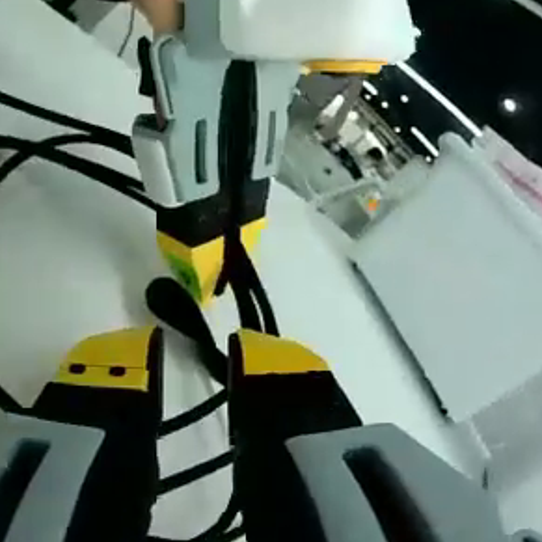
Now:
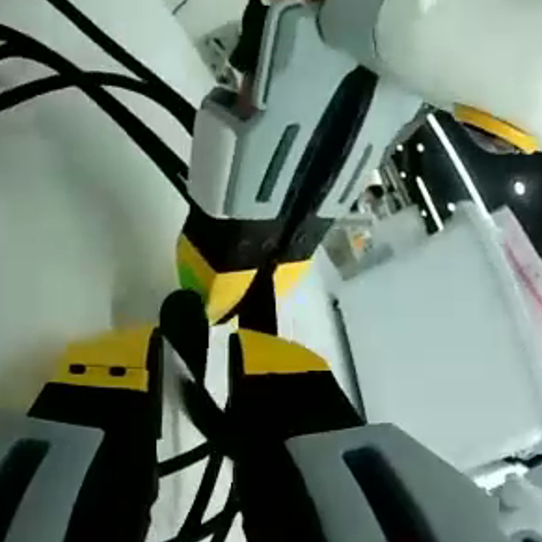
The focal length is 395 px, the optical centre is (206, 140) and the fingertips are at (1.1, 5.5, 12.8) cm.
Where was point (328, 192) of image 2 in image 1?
[254, 158]
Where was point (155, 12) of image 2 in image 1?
[98, 65]
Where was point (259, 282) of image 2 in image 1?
[231, 247]
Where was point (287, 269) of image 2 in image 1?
[249, 228]
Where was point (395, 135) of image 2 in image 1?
[290, 97]
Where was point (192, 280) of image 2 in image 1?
[176, 261]
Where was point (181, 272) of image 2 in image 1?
[166, 259]
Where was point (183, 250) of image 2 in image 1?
[162, 241]
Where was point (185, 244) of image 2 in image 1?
[161, 237]
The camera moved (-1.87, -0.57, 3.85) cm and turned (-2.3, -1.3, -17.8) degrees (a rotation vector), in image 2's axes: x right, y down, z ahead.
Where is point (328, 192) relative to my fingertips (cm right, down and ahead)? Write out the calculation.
Match in image 1: (254, 158)
Lens distortion: small
Without the rotation = (254, 158) rotated by (2.3, 1.3, 17.8) degrees = (258, 158)
Parallax in x = 258 - 328 = -70 px
Pixels from centre = 258 - 206 = 52 px
Depth = (focal length × move right - pixels from centre × move ahead) / parallax = (395 × (-1.87) - 52 × 3.85) / (-70) = (-738.65 - 200.2) / (-70) = -938.85 / (-70) = 13.4 cm
Right of the camera ≈ 4.3 cm
Down from the camera ≈ 1.8 cm
Offset = (right, down, depth) - fingertips = (4.3, 1.8, 13.4) - (1.1, 5.5, 12.8) = (3.2, -3.7, 0.6) cm
Would the fingertips close on that exact spot? no
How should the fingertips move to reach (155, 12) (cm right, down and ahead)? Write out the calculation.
Match in image 1: (98, 65)
Lens distortion: too large to triangulate
Estimated depth ≈ 30.8 cm
Right of the camera ≈ -4.2 cm
Down from the camera ≈ -10.5 cm
Offset = (right, down, depth) - fingertips = (-4.2, -10.5, 30.8) - (1.1, 5.5, 12.8) = (-5.3, -16.0, 18.0) cm
Would the fingertips close on that exact spot? no
